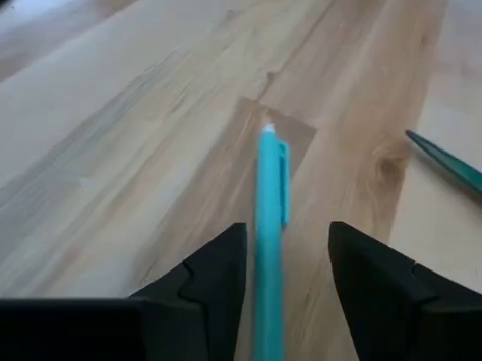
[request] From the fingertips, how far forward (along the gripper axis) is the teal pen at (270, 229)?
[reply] 0.8 cm
